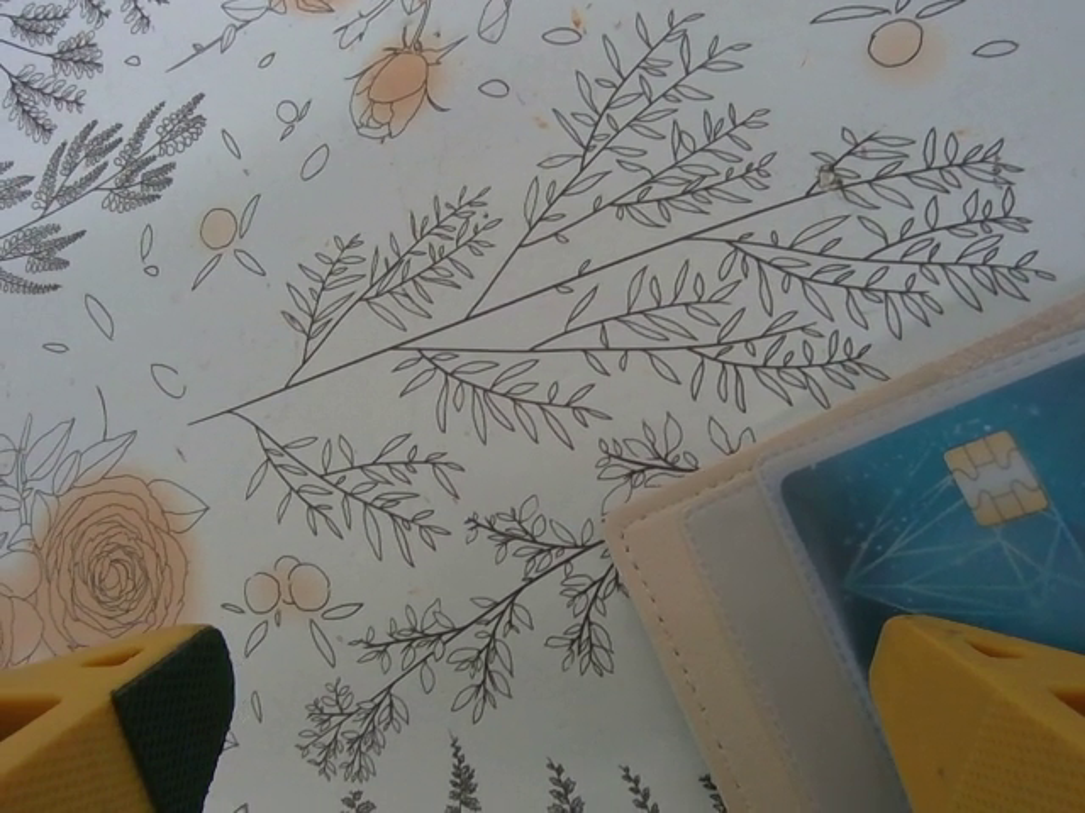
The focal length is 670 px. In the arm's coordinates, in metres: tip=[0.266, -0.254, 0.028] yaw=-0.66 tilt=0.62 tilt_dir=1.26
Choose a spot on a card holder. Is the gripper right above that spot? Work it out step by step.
Card holder: at (712, 591)
Where the gripper would land: (579, 625)
Offset right in the image ≈ 0.023 m
Offset up in the image ≈ 0.006 m
Image right, in the arm's axes = (cos(yaw), sin(yaw)) = (cos(-0.66), sin(-0.66)) = (0.790, -0.613)
Image up, in the arm's axes = (-sin(yaw), cos(yaw)) = (0.613, 0.790)
Move = offset right × image right + offset up × image up = 0.023 × (0.790, -0.613) + 0.006 × (0.613, 0.790) = (0.022, -0.009) m
Target = tip + move = (0.266, -0.254) + (0.022, -0.009) = (0.288, -0.263) m
Length of the move = √(0.022² + (-0.009)²) = 0.024 m
Lined up (within 0.02 m)? 0.024 ≥ 0.02, so no
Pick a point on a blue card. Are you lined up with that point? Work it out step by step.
Blue card: at (914, 542)
Where the gripper would land: (579, 625)
Offset right in the image ≈ 0.053 m
Offset up in the image ≈ 0.013 m
Image right, in the arm's axes = (cos(yaw), sin(yaw)) = (cos(-0.66), sin(-0.66)) = (0.790, -0.613)
Image up, in the arm's axes = (-sin(yaw), cos(yaw)) = (0.613, 0.790)
Move = offset right × image right + offset up × image up = 0.053 × (0.790, -0.613) + 0.013 × (0.613, 0.790) = (0.050, -0.022) m
Target = tip + move = (0.266, -0.254) + (0.050, -0.022) = (0.316, -0.276) m
Length of the move = √(0.050² + (-0.022)²) = 0.055 m
Lined up (within 0.02 m)? 0.055 ≥ 0.02, so no
